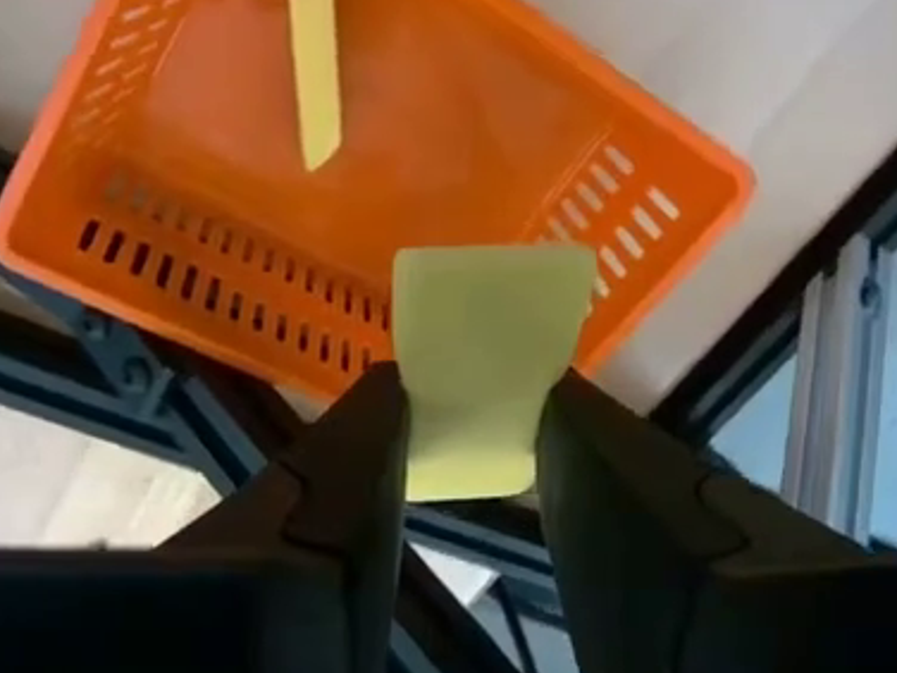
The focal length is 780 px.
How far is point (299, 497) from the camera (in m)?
0.067
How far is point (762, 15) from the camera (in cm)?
23.4
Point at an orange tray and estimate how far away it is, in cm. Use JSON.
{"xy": [165, 218], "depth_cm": 23.1}
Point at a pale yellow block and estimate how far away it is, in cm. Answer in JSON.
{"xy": [490, 301], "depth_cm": 9.4}
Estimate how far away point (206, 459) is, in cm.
22.0
